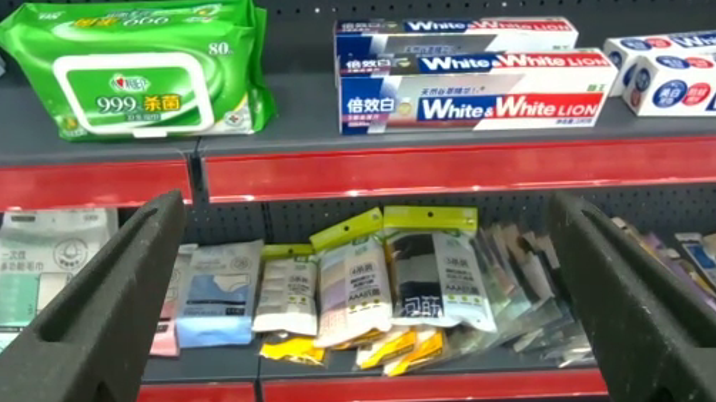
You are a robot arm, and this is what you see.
<question>Do you know how wide the green wipes pack is? [inches] Format: JSON</question>
<answer>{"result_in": 4.3}</answer>
<question>what length is the green wipes pack
[inches] Format: JSON</question>
<answer>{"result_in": 7.4}</answer>
